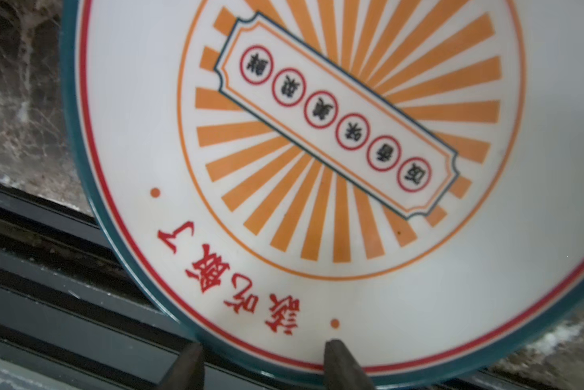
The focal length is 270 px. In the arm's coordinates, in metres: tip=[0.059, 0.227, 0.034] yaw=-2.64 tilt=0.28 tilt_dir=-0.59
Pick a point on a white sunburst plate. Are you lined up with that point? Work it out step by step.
White sunburst plate: pixel (359, 146)
Where the gripper would land: (266, 331)
Offset right in the picture: about 0.032 m
Offset up in the picture: about 0.067 m
Picture right, in the arm's axes = (cos(yaw), sin(yaw)) = (cos(-2.64), sin(-2.64)) = (-0.877, -0.481)
Picture up, in the arm's axes = (-sin(yaw), cos(yaw)) = (0.481, -0.877)
Move = offset right * picture right + offset up * picture up = 0.032 * (-0.877, -0.481) + 0.067 * (0.481, -0.877) = (0.004, -0.074) m
Goal = tip + move = (0.059, 0.227) + (0.004, -0.074) = (0.063, 0.153) m
Distance to move = sqrt(0.004^2 + (-0.074)^2) = 0.074 m
Lined up (within 0.02 m)? 0.074 >= 0.02, so no
